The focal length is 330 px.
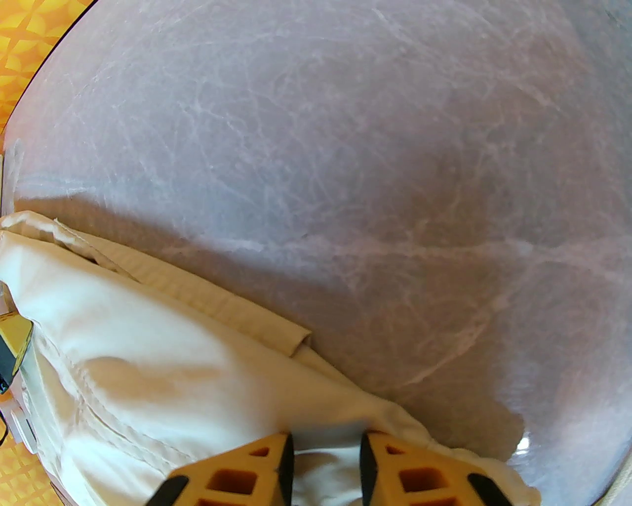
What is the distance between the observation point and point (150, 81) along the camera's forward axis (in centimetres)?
12.1

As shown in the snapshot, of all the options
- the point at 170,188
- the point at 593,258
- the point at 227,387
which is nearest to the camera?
the point at 593,258

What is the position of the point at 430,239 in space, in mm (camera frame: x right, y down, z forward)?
(31, -9, 90)

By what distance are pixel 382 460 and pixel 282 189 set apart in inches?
3.31

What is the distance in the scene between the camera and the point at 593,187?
0.07 metres

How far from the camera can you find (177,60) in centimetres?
11.4

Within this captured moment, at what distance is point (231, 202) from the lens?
11.1cm

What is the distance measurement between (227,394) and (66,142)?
0.20 m

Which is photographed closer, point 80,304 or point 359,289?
point 359,289

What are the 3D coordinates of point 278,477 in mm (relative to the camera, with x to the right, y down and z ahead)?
(-9, 48, 66)

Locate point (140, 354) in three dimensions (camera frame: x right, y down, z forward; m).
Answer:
(-0.072, 0.034, 0.116)

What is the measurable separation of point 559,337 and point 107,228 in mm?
195

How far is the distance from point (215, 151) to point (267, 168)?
2.4cm

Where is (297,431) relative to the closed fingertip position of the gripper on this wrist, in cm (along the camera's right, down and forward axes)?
(-0.9, 0.0, 0.3)

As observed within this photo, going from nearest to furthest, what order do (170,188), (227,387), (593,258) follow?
(593,258)
(227,387)
(170,188)

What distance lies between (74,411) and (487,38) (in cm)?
28.9

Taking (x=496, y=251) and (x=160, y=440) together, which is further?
(x=160, y=440)

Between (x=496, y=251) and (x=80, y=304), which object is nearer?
(x=496, y=251)

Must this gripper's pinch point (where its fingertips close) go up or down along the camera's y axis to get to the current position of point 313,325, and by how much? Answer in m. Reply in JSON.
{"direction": "up", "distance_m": 0.031}

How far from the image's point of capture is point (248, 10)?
0.327ft

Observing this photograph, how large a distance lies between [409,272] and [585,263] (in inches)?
2.22

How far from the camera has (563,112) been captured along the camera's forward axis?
68mm

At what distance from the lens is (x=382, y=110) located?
3.51 inches

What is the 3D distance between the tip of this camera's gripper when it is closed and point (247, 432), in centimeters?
2.7

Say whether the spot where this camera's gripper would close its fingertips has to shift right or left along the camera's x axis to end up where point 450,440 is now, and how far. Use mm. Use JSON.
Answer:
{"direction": "right", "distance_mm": 42}

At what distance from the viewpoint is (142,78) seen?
0.12 m

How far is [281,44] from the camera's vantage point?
0.10m
